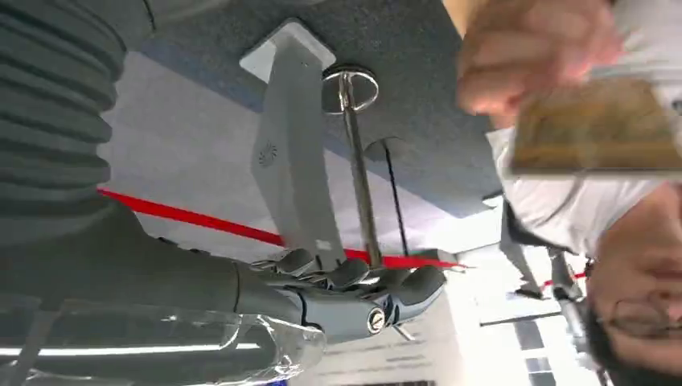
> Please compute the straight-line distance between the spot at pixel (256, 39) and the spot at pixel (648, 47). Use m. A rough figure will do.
1.23
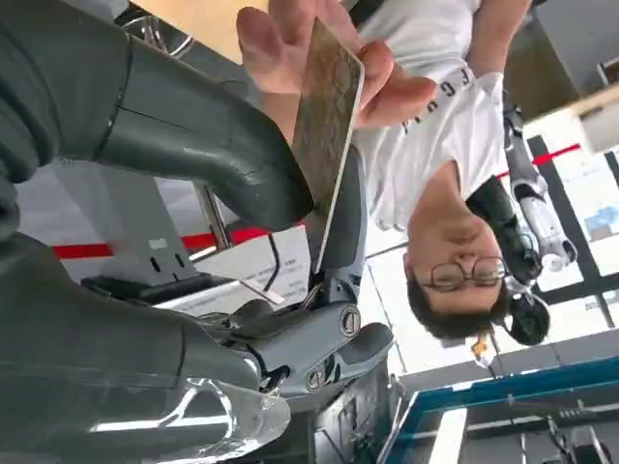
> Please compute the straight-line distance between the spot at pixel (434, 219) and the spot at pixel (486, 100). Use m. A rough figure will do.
0.30
